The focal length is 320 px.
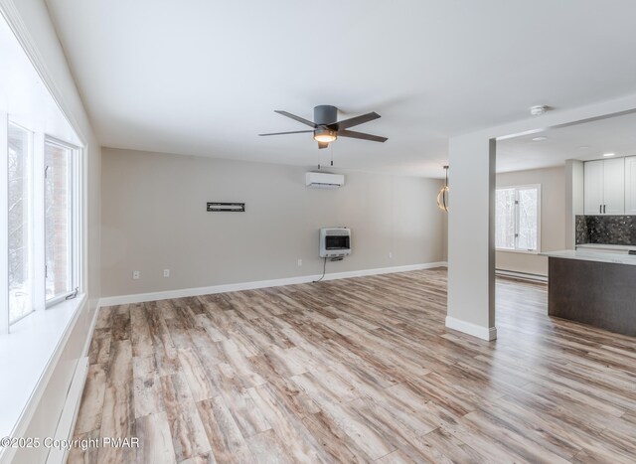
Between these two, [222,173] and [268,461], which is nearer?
[268,461]

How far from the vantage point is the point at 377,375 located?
2764 millimetres

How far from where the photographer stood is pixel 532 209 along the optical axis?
675 cm

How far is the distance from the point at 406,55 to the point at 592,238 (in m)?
6.08

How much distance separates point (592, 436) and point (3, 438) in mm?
2975

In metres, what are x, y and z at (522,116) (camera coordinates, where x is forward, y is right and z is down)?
(3.14, 2.02, -1.14)

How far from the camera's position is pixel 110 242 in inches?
189

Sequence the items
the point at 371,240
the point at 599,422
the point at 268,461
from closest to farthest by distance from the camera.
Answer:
the point at 268,461
the point at 599,422
the point at 371,240

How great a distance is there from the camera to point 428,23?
167cm

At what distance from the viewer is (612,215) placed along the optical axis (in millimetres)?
5430

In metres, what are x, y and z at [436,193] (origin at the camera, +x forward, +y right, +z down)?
(8.42, 3.16, -1.03)

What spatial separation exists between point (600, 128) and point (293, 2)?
3950 millimetres

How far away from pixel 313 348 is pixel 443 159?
406 cm

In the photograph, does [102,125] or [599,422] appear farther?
[102,125]

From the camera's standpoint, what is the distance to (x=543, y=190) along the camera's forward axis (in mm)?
6480

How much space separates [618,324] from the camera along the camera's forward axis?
3750 millimetres

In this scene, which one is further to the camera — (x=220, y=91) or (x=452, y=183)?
(x=452, y=183)

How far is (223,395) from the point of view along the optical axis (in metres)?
2.44

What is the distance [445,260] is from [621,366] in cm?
581

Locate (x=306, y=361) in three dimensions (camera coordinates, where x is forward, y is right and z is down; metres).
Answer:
(3.04, -0.11, 1.24)

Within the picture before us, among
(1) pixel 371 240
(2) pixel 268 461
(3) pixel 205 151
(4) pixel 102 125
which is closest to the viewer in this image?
(2) pixel 268 461

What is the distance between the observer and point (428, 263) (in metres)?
8.35

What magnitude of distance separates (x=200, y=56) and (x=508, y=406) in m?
3.24
